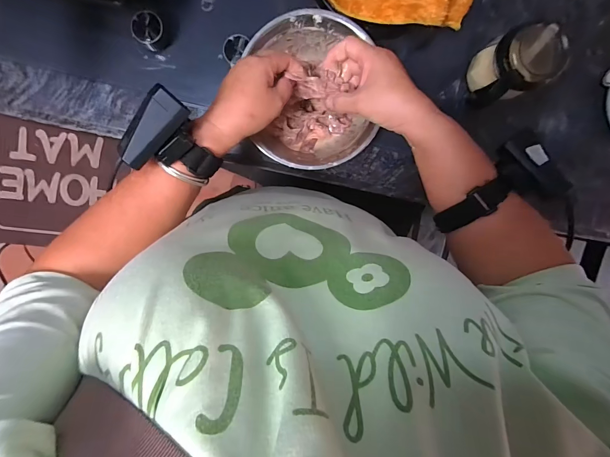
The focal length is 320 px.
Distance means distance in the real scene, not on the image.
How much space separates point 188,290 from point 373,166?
37.5cm

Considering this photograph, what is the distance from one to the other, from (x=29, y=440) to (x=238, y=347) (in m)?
0.09

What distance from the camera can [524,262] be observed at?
29.7 cm

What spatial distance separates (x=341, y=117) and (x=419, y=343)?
347mm

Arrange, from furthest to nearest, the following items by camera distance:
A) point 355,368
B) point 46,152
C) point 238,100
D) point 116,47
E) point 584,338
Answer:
point 46,152
point 116,47
point 238,100
point 584,338
point 355,368

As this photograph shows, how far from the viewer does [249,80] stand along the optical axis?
0.968 ft

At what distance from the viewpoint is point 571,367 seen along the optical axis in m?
0.21

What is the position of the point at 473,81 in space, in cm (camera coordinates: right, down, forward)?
(23.5, -20.7, 45.2)

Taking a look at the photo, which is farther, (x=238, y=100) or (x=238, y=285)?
(x=238, y=100)

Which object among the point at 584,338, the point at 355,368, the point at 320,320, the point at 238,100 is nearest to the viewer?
the point at 355,368

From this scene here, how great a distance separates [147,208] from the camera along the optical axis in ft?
0.94

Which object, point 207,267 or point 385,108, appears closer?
point 207,267

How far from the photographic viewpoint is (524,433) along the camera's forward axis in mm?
160

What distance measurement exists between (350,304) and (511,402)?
95 mm

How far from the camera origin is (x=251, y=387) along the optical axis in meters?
0.15

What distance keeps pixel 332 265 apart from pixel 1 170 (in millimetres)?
1528

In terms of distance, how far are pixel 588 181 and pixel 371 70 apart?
434 millimetres

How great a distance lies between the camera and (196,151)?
0.29 meters

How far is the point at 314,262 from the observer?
244 millimetres

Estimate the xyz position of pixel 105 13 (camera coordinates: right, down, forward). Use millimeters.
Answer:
(-258, -277, 397)

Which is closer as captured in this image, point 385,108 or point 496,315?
point 496,315

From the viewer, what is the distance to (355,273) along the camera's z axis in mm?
230

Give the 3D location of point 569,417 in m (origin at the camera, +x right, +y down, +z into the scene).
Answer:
(0.134, 0.096, 0.170)
